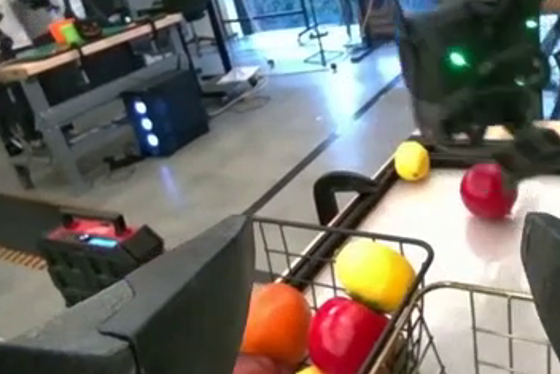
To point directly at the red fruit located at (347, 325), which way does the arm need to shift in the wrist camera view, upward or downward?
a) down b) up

a

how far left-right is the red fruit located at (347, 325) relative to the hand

left by 0.2 in

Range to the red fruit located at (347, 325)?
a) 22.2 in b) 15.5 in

b

